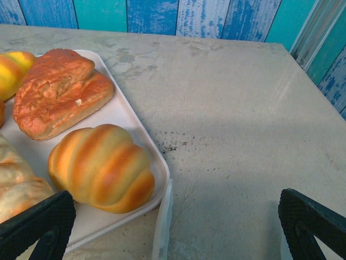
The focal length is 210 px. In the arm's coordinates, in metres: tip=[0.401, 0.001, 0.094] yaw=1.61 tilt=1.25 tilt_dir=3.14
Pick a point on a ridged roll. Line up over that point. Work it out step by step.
Ridged roll: pixel (102, 168)
Spot straight below the gripper: (164, 252)
Offset right in the picture: about -0.048 m
Offset up in the picture: about 0.042 m
Picture right, in the arm's axes = (cos(yaw), sin(yaw)) = (cos(1.61), sin(1.61)) = (-0.039, 0.999)
Picture up, in the arm's axes = (-sin(yaw), cos(yaw)) = (-0.999, -0.039)
Move = offset right * picture right + offset up * picture up = -0.048 * (-0.039, 0.999) + 0.042 * (-0.999, -0.039) = (-0.040, -0.050) m
New position = tip + move = (0.401, 0.001) + (-0.040, -0.050) = (0.361, -0.049) m
Distance to move = sqrt((-0.040)^2 + (-0.050)^2) = 0.064 m
Lined up to begin with (within 0.02 m)? 0.064 >= 0.02, so no
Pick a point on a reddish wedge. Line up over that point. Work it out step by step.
Reddish wedge: pixel (59, 92)
Spot straight below the gripper: (164, 252)
Offset right in the picture: about -0.118 m
Offset up in the picture: about 0.139 m
Picture right, in the arm's axes = (cos(yaw), sin(yaw)) = (cos(1.61), sin(1.61)) = (-0.039, 0.999)
Picture up, in the arm's axes = (-sin(yaw), cos(yaw)) = (-0.999, -0.039)
Move = offset right * picture right + offset up * picture up = -0.118 * (-0.039, 0.999) + 0.139 * (-0.999, -0.039) = (-0.134, -0.123) m
New position = tip + move = (0.401, 0.001) + (-0.134, -0.123) = (0.267, -0.122) m
Distance to move = sqrt((-0.134)^2 + (-0.123)^2) = 0.182 m
Lined up to begin with (within 0.02 m)? 0.182 >= 0.02, so no
